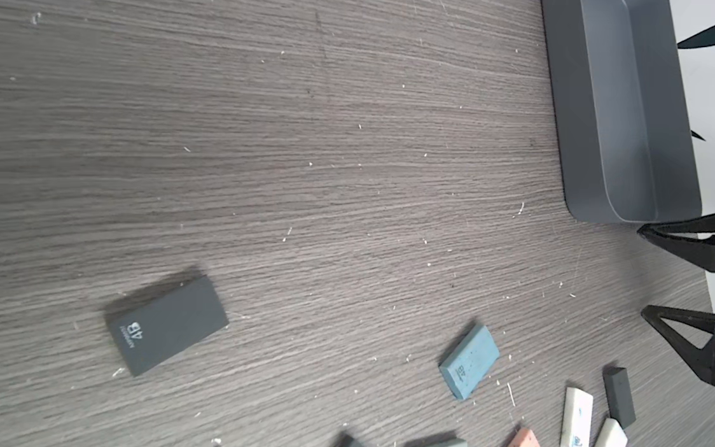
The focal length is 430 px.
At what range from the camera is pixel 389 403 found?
0.252 meters

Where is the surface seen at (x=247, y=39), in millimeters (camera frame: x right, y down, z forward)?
(-61, -96, 249)

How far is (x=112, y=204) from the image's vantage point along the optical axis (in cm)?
20.0

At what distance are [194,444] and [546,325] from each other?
0.273 meters

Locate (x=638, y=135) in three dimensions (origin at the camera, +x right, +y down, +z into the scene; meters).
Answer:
(0.324, -0.093, 0.483)

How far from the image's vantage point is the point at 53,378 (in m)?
0.176

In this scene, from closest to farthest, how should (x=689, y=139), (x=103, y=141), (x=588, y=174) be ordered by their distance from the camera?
(x=103, y=141), (x=588, y=174), (x=689, y=139)

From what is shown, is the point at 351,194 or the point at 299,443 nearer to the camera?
the point at 299,443

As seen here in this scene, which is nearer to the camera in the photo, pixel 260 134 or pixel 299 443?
pixel 299 443

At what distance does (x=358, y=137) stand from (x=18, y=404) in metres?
0.207

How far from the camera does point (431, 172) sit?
0.300 metres

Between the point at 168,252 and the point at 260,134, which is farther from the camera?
the point at 260,134

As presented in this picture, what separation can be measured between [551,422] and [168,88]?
342 millimetres

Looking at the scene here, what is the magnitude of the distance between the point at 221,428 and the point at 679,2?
73.8cm

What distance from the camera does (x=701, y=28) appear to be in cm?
56.5

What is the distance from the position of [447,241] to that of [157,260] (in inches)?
7.22

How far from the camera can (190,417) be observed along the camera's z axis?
198 mm

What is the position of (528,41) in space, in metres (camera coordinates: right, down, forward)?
(0.159, -0.156, 0.397)

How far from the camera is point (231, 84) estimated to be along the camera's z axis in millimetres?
239

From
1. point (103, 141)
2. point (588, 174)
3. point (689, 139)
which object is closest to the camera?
point (103, 141)

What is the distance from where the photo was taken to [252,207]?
0.763ft

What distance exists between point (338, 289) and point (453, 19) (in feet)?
0.744

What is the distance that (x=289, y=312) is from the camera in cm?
23.2
